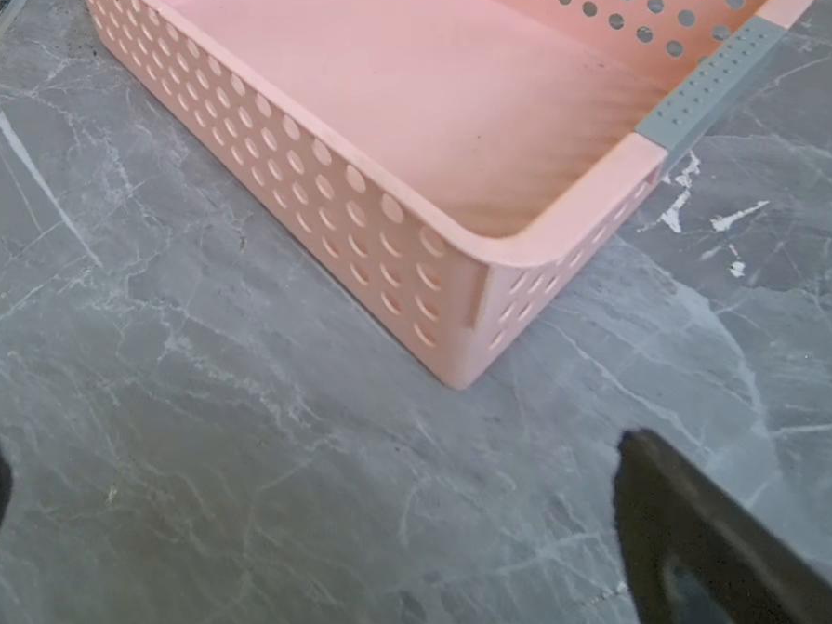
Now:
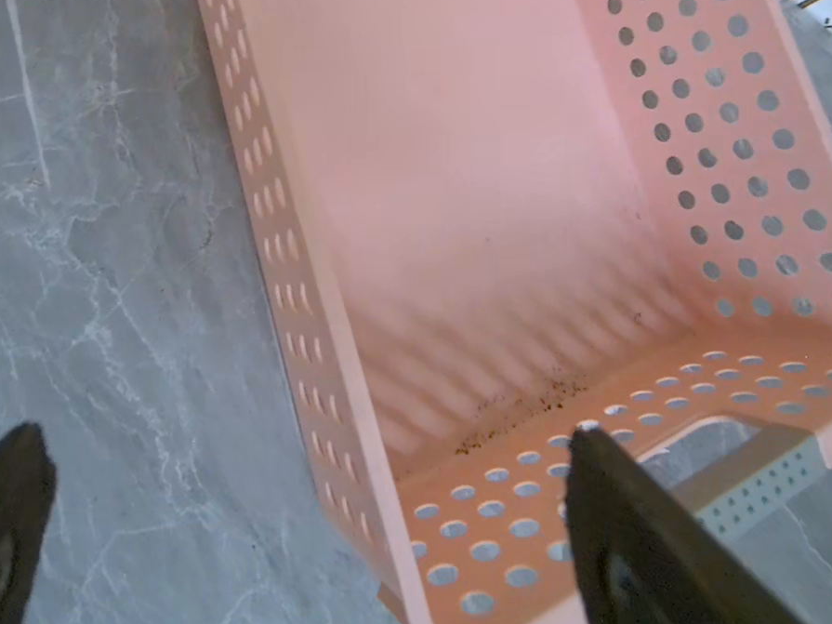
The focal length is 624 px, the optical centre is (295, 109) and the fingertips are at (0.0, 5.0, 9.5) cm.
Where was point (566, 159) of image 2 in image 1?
[507, 60]
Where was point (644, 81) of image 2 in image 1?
out of view
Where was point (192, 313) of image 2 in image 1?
[252, 296]
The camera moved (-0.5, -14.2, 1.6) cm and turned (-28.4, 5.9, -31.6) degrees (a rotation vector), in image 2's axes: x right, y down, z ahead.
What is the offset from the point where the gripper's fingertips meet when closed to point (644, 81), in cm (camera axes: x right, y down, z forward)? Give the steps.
Match in image 1: out of view, so can't triangulate
Estimated depth ≈ 29.4 cm
Right of the camera = (x - centre x) × depth / focal length = (644 - 295) × 29.4 / 624 = 16.4 cm
Down from the camera = (y - centre y) × depth / focal length = (81 - 109) × 29.4 / 624 = -1.3 cm
From the fingertips = (right, down, depth) - fingertips = (16.4, -1.3, 29.4) - (0.0, 5.0, 9.5) = (16.4, -6.3, 19.9) cm
Between the fingers? no
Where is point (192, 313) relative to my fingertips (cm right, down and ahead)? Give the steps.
Match in image 1: (252, 296)
Lens distortion: small
Corrected for the turn = (252, 296) rotated by (28.4, -5.9, 31.6) degrees = (182, -74)
Disparity in y = -74 - 313 = -387 px
Pixels from centre = -74 - 109 = -183 px
Depth = (focal length × move down - pixels from centre × move ahead) / disparity = (624 × (-14.2) - (-183) × 1.6) / (-387) = (-8860.8 - (-292.8)) / (-387) = -8568 / (-387) = 22.1 cm
Right of the camera ≈ -3.7 cm
Down from the camera ≈ 6.8 cm
From the fingertips = (right, down, depth) - fingertips = (-3.7, 6.8, 22.1) - (0.0, 5.0, 9.5) = (-3.7, 1.8, 12.6) cm
Between the fingers? no
